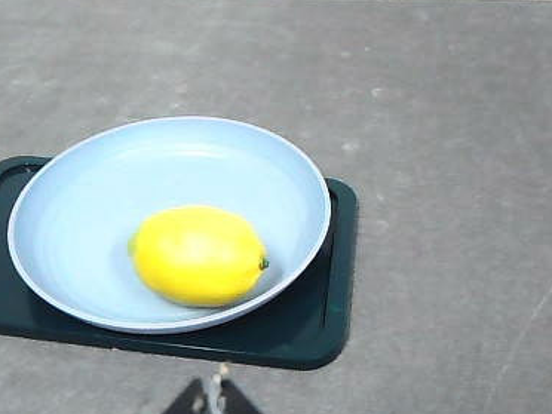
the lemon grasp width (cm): 7.3
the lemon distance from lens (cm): 34.8
